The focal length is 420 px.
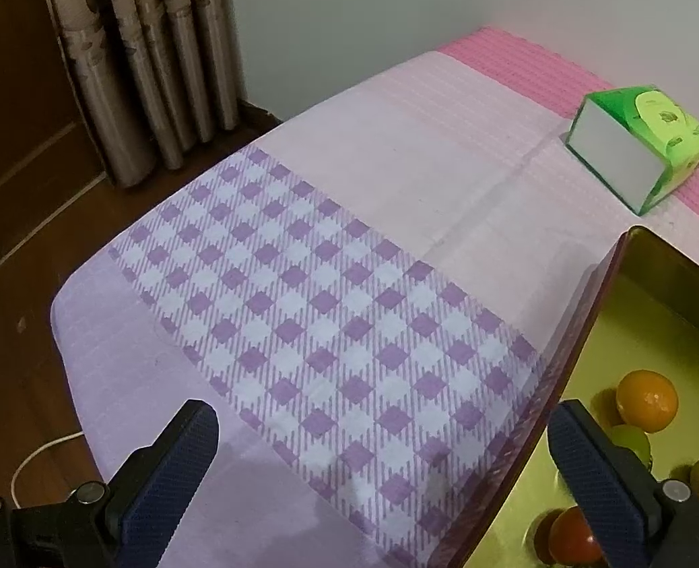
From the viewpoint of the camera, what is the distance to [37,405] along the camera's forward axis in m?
0.699

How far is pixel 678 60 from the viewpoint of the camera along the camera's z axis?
0.309 metres

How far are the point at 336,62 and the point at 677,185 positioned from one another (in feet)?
2.096

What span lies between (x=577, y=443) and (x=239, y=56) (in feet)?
3.590

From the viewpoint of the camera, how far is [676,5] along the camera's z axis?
10.46 inches

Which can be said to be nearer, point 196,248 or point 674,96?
point 196,248

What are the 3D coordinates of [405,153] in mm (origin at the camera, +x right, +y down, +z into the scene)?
(41, -100, 303)

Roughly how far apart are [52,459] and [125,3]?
3.074 ft

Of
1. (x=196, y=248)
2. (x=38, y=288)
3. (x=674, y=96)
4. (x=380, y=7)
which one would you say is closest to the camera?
(x=196, y=248)

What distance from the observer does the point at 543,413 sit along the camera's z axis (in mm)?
157

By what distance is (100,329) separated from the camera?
220 millimetres

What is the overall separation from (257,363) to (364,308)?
0.218ft

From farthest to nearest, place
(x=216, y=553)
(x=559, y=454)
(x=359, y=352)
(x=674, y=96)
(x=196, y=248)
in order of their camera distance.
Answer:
(x=674, y=96) > (x=196, y=248) > (x=359, y=352) > (x=216, y=553) > (x=559, y=454)

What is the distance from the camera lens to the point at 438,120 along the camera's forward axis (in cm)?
32.9

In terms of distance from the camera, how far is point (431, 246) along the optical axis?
0.255 meters

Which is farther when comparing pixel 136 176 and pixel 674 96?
pixel 136 176

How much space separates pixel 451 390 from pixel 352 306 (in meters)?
0.071

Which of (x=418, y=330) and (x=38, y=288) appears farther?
(x=38, y=288)

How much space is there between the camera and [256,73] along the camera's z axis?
0.921 m

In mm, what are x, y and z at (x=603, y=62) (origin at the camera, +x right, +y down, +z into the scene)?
(307, -276, 386)

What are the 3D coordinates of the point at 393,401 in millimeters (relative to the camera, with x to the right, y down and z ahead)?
(22, 60, 203)

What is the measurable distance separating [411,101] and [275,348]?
0.829 feet

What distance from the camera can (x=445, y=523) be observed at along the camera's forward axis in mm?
170
